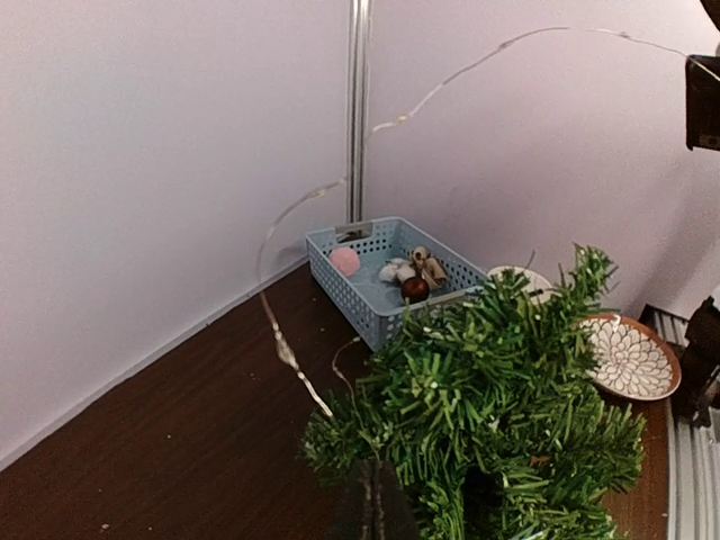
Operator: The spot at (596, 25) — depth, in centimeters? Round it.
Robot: Roughly 48cm from the viewpoint.
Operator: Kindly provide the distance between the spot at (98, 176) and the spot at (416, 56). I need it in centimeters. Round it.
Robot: About 63cm apart.
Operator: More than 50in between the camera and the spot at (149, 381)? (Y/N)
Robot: N
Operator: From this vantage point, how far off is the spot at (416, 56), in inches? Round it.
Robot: Somewhere near 27in.
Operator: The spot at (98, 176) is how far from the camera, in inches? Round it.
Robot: The depth is 15in.
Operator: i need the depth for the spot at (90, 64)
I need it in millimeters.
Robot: The depth is 317mm.
